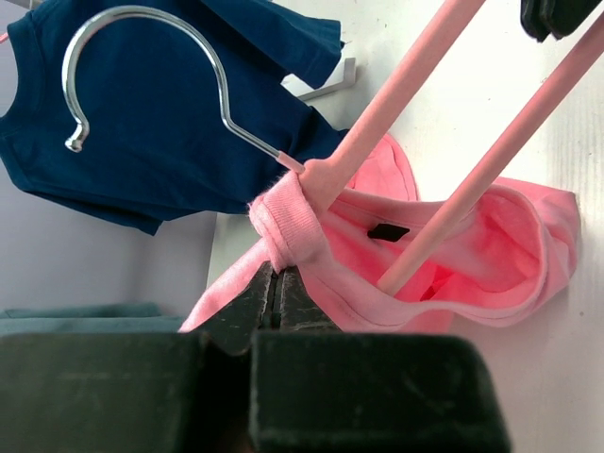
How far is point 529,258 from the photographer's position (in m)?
0.25

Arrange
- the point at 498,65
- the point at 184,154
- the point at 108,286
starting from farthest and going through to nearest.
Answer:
1. the point at 108,286
2. the point at 184,154
3. the point at 498,65

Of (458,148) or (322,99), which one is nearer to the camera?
(458,148)

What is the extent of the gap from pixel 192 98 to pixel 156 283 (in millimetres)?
418

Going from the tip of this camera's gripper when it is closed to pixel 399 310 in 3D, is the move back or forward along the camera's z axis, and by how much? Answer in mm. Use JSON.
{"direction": "forward", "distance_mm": 21}

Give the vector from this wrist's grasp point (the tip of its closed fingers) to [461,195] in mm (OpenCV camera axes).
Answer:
(75, -31, 6)

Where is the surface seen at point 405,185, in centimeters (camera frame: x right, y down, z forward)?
(12.3, -5.0, 41.2)

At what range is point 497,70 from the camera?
0.36m

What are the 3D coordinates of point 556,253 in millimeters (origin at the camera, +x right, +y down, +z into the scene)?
(185, 17, 260)

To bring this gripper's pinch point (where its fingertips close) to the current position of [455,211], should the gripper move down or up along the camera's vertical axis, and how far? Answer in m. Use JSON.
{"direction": "up", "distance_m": 0.024}

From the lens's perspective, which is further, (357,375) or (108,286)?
(108,286)

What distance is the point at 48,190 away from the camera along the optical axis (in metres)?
0.54

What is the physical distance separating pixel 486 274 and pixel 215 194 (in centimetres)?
42.3

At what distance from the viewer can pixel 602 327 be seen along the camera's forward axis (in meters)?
0.27

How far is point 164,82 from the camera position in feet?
1.33

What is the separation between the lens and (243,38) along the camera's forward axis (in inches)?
14.70

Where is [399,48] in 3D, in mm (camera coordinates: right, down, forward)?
(133, -230, 466)

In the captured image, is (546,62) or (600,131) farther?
(546,62)

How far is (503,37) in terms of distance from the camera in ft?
1.19

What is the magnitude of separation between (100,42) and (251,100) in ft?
0.53

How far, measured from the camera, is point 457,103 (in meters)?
0.39

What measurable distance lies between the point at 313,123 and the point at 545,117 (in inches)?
14.64

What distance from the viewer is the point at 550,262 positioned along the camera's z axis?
9.82 inches

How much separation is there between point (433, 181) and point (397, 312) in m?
0.27

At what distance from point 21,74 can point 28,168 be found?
6.70 inches

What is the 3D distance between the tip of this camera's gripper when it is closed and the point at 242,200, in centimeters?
43.8

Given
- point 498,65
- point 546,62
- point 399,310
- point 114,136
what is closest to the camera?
point 399,310
